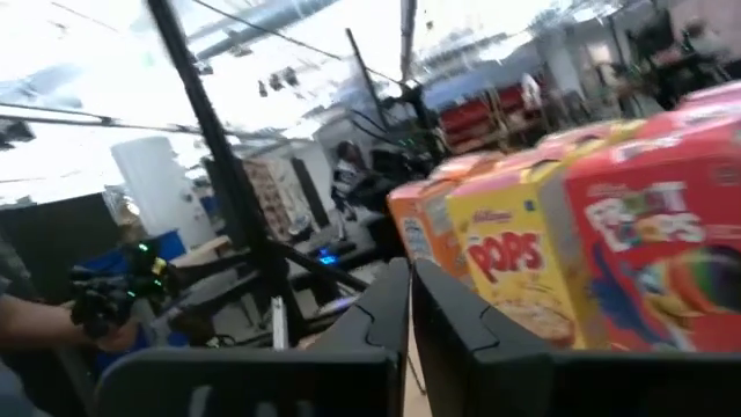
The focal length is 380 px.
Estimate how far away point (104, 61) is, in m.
3.548
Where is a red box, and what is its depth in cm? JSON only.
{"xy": [654, 187], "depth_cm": 19.1}
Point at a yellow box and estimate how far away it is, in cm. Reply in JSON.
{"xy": [507, 207], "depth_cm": 24.7}
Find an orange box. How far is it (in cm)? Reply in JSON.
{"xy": [418, 207], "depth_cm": 35.2}
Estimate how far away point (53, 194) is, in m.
3.721
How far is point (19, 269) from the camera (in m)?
2.106
